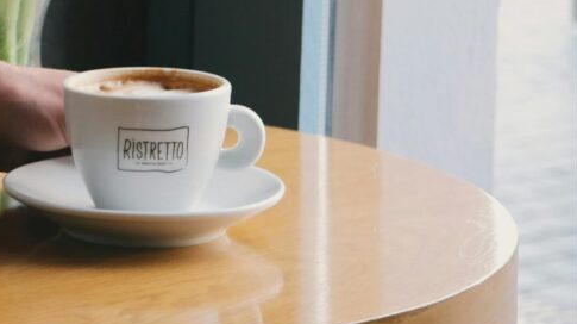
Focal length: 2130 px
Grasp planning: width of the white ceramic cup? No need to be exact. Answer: 79 millimetres
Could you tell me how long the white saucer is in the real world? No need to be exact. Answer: 151 millimetres
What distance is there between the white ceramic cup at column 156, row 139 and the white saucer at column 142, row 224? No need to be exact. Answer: 48 millimetres
